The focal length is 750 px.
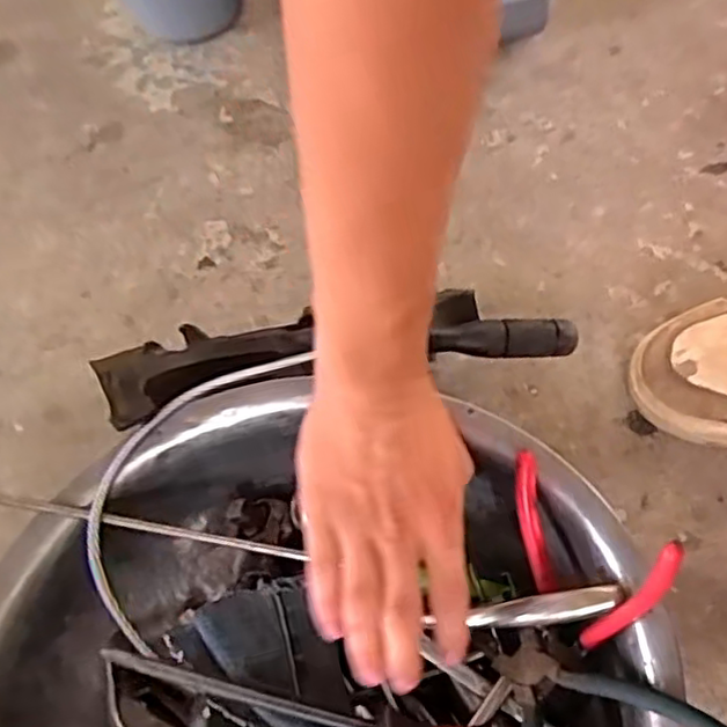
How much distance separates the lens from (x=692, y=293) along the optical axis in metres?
0.561

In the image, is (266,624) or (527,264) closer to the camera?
(266,624)

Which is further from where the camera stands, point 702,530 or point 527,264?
point 527,264

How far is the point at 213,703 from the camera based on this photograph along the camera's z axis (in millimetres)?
377

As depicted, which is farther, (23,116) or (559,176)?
(23,116)

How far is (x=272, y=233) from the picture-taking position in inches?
25.32

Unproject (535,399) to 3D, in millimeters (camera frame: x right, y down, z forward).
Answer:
(128, 28, 541)

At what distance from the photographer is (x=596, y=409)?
1.737ft

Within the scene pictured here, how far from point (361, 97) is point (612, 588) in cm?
25.1

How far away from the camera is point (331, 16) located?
0.282m

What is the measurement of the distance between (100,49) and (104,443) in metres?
0.362

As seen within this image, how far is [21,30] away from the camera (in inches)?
30.56

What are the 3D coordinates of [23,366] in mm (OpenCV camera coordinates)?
(-234, 11, 611)

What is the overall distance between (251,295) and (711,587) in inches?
15.78

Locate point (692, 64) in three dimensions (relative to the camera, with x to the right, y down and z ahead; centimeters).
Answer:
(29.3, -25.8, 67.1)

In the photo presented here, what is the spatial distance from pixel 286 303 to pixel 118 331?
12.3cm

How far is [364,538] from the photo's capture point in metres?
0.361

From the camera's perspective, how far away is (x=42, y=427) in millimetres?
586

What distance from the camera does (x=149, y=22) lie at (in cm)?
76.8

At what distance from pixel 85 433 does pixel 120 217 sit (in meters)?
0.179

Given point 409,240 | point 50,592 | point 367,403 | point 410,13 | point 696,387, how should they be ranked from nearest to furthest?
1. point 410,13
2. point 409,240
3. point 367,403
4. point 50,592
5. point 696,387

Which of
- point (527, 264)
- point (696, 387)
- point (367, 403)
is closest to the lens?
point (367, 403)

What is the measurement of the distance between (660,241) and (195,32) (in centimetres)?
45.1
